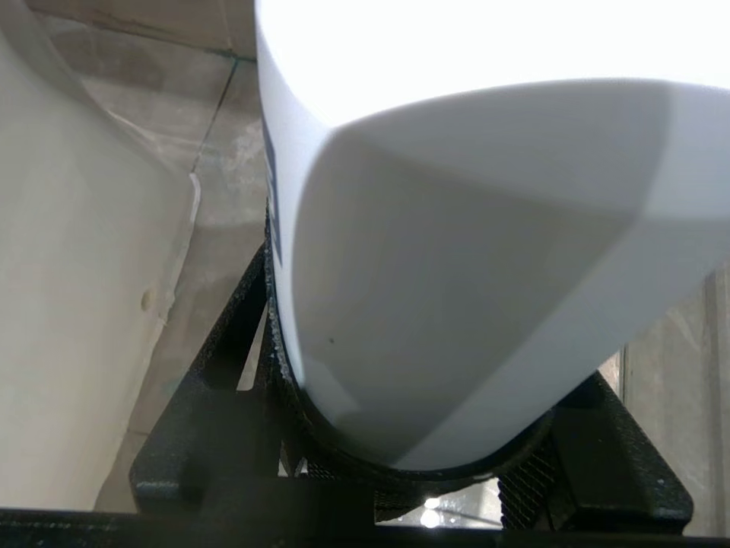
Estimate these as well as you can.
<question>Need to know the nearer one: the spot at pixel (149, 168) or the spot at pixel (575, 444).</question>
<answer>The spot at pixel (575, 444).</answer>
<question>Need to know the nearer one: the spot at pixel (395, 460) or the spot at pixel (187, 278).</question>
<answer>The spot at pixel (395, 460).</answer>
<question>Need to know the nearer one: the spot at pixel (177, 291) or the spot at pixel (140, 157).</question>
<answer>The spot at pixel (140, 157).</answer>
